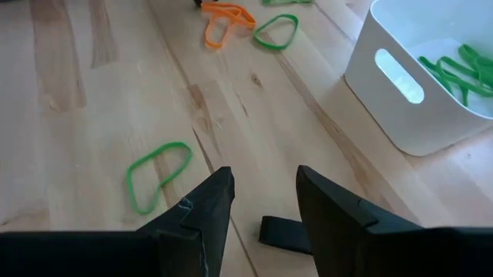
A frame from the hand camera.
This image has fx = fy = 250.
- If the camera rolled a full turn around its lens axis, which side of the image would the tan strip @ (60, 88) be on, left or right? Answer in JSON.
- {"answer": "left"}
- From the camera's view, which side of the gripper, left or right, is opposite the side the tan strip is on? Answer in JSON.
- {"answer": "right"}
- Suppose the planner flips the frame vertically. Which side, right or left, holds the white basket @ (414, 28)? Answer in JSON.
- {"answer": "right"}
